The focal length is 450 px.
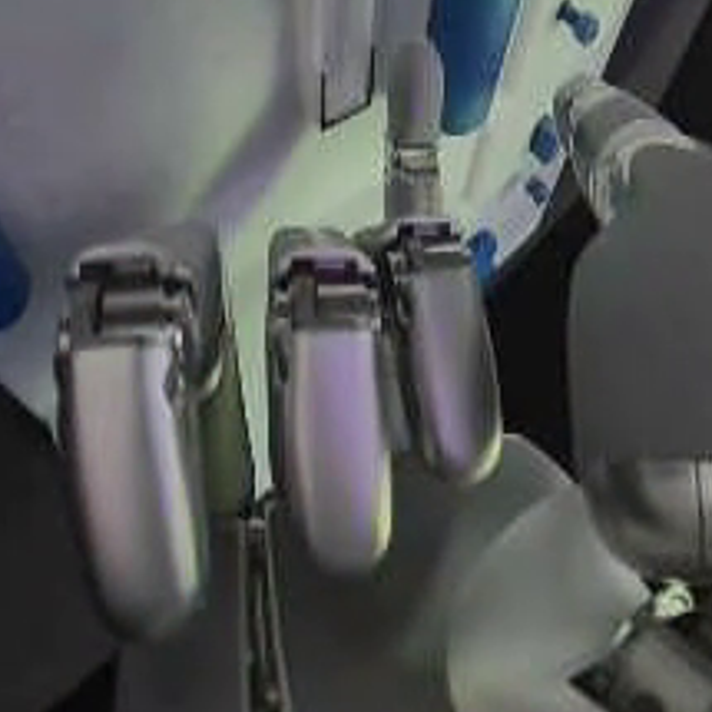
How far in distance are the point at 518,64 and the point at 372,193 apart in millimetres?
88

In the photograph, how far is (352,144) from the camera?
15.3 centimetres

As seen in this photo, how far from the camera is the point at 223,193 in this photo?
132mm

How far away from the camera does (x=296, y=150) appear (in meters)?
0.14

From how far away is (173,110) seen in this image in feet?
0.34

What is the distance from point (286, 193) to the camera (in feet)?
0.49

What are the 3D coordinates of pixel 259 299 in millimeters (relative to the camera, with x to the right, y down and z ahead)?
(-38, -16, 179)

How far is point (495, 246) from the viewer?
33.4 centimetres

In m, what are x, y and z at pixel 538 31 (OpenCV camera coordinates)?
(0.081, -0.119, 0.169)

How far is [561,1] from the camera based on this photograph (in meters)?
0.16

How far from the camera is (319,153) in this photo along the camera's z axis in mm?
146

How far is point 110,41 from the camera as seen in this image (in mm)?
81

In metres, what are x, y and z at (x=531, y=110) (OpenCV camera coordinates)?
(0.100, -0.112, 0.227)

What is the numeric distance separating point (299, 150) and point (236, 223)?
0.092ft

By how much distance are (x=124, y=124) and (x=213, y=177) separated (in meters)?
0.03
